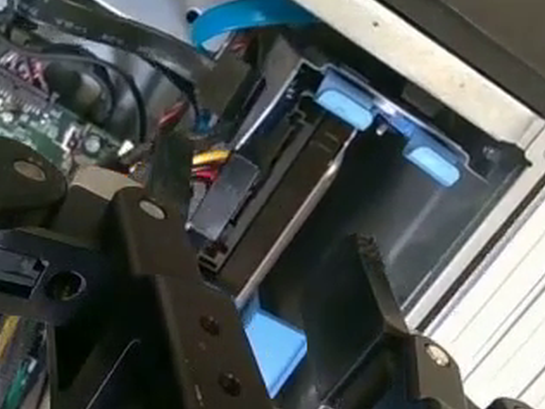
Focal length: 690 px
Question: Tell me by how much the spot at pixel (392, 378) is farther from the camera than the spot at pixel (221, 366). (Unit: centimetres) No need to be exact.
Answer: 4 cm

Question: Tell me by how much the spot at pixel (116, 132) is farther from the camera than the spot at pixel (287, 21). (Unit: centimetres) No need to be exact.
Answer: 15 cm

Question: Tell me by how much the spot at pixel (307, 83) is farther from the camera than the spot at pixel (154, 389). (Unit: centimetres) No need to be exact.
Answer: 11 cm

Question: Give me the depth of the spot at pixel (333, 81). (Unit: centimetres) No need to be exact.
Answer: 19 cm

